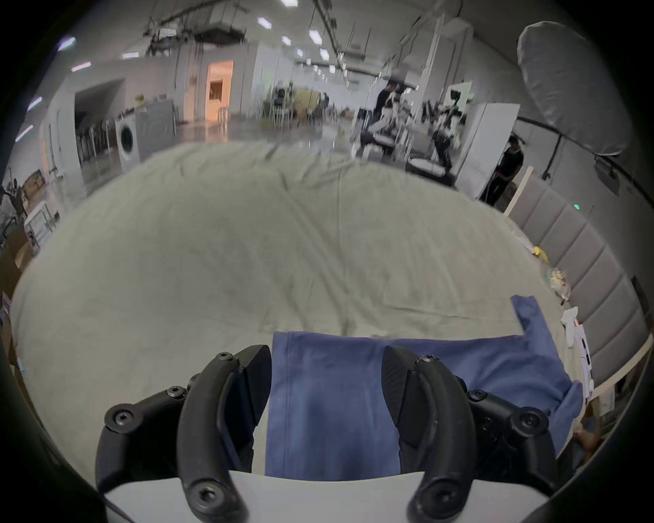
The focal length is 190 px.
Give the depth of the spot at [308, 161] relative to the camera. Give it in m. 0.590 m.
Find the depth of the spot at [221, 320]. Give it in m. 0.178 m.
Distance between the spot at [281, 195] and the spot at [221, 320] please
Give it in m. 0.285 m.
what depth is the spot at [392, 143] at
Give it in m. 3.145 m.
